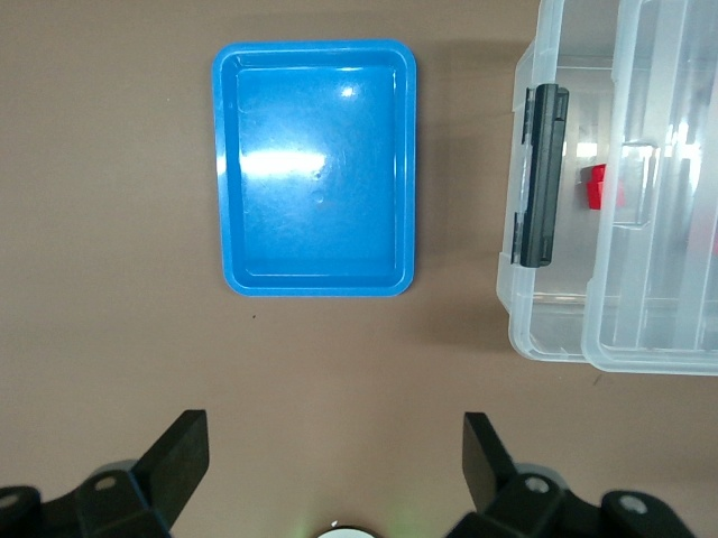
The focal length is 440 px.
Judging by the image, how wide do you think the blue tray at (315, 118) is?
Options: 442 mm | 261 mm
261 mm
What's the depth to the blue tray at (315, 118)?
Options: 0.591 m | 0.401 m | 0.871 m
0.591 m
